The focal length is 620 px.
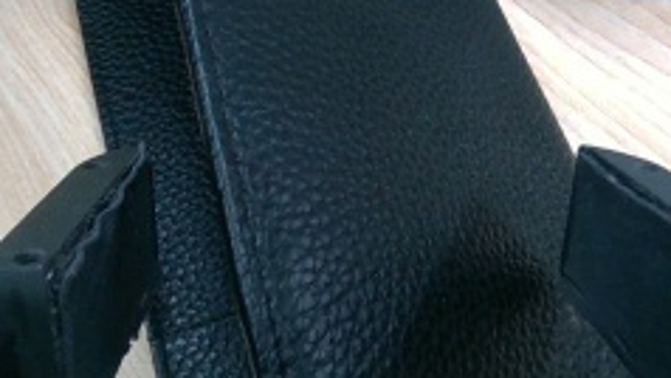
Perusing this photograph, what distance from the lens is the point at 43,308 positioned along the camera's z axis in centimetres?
6.1

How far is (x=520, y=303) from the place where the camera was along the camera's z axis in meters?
0.091

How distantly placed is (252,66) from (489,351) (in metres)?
0.050

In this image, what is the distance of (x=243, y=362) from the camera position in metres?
0.123

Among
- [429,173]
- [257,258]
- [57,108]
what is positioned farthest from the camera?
[57,108]

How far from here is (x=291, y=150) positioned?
0.092 m

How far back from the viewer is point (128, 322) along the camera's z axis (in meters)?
0.082

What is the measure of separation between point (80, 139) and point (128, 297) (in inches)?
3.05

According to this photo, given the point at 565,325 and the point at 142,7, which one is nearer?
the point at 565,325

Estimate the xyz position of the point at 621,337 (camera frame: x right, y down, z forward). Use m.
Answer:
(0.037, 0.019, 0.082)

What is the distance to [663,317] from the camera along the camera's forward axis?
0.243ft

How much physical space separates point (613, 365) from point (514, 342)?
18 millimetres

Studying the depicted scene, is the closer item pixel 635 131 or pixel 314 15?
pixel 314 15

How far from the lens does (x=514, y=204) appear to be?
11.2cm

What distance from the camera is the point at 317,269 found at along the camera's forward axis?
0.087 m

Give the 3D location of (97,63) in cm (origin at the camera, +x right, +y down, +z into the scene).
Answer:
(-5.8, -3.0, 14.4)

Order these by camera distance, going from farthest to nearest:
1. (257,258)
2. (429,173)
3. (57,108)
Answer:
(57,108) → (429,173) → (257,258)

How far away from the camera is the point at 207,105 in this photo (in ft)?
0.265

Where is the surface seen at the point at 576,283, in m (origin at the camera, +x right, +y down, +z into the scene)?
(0.035, 0.014, 0.091)

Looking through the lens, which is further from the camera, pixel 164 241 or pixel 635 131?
pixel 635 131

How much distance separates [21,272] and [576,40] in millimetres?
147

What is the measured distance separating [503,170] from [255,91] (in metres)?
0.055
